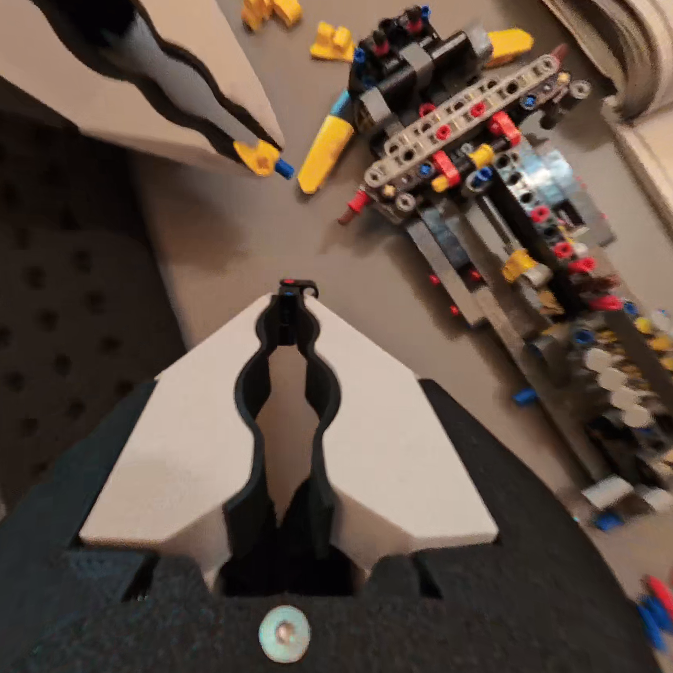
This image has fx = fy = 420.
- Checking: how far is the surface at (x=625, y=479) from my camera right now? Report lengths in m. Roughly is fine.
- It's roughly 0.19 m from the lens.
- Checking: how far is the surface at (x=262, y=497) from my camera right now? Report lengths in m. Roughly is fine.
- It's roughly 0.07 m from the lens.
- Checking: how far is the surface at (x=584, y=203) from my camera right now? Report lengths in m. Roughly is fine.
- It's roughly 0.19 m from the lens.
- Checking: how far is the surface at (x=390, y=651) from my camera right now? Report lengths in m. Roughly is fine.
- It's roughly 0.05 m from the lens.
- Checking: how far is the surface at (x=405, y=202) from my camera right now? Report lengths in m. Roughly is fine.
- It's roughly 0.18 m from the lens.
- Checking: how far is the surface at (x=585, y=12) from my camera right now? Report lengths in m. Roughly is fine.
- It's roughly 0.20 m from the lens.
